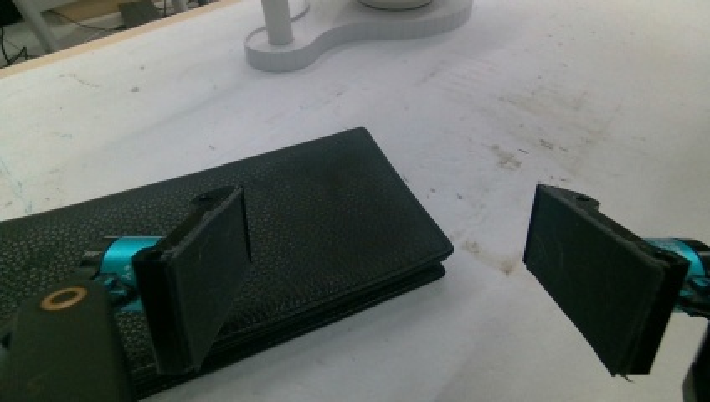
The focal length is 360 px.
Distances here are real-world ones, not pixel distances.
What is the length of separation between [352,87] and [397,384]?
20.2cm

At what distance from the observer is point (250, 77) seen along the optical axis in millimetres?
279

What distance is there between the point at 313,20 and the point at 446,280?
0.264 m

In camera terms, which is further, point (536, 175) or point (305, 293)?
point (536, 175)

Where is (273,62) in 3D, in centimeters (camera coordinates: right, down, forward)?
(-6.3, -10.7, 28.0)

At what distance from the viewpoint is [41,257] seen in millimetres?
142

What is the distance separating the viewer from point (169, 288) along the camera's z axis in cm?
6.6

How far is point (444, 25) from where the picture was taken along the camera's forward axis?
32.5 cm

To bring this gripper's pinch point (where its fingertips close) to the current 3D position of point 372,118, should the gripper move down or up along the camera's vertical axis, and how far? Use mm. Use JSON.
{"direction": "up", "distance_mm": 62}

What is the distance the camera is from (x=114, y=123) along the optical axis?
0.239m

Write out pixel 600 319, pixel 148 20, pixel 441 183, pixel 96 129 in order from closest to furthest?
pixel 600 319 → pixel 441 183 → pixel 96 129 → pixel 148 20

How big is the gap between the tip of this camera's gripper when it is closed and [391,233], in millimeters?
41

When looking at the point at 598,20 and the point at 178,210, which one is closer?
the point at 178,210

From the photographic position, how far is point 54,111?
0.821 ft

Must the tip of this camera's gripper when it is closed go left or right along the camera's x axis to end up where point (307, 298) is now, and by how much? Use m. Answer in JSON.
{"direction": "left", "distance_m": 0.027}

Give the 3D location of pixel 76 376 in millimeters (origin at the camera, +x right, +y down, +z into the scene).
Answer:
(-36, 22, 46)

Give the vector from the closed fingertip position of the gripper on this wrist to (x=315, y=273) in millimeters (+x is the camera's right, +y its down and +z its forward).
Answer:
(-25, 21, 28)

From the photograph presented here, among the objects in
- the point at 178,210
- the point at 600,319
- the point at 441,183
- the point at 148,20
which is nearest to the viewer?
the point at 600,319

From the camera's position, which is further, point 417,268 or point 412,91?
point 412,91

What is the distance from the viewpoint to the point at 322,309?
13.5cm

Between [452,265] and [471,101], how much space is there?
139 mm

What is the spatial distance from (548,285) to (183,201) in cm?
14.7

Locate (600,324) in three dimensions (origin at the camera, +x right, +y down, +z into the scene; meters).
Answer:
(0.052, 0.026, 0.077)

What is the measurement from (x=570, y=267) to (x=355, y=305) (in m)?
0.082

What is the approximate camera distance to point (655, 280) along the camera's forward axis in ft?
0.207

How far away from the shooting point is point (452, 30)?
0.333 m

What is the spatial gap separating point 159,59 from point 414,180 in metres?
0.246
